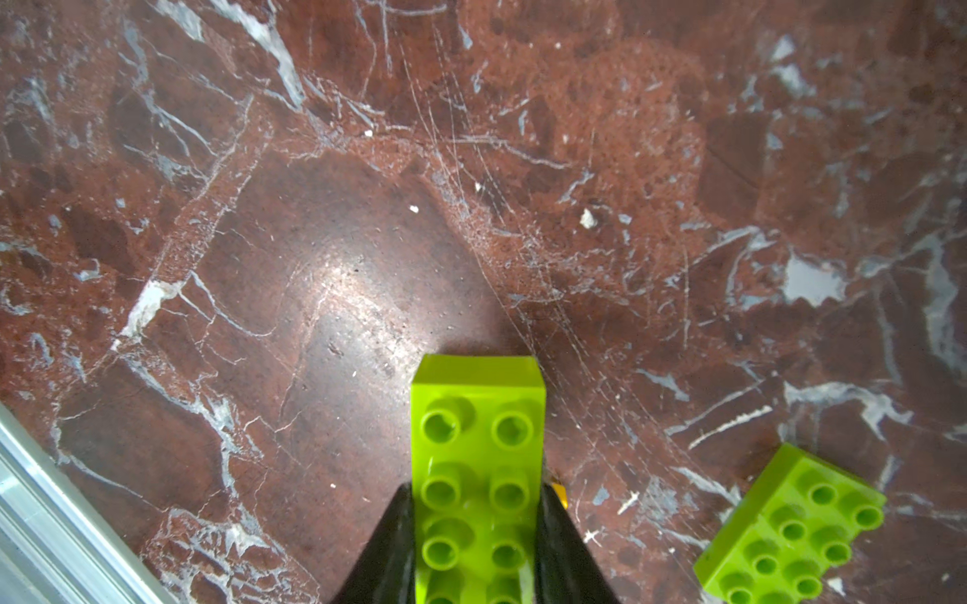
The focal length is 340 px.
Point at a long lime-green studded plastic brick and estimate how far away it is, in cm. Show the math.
Position in the image: (475, 397)
Opposite edges: (412, 479), (540, 479)
Size in pixels = 540 - 412 = 128 px
Physical size ≈ 3.1 cm
Depth = focal length * physical size / size in pixels = 340 * 3.1 / 128 = 8.2 cm
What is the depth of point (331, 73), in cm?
12.5
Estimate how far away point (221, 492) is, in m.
0.172
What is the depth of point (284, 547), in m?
0.173
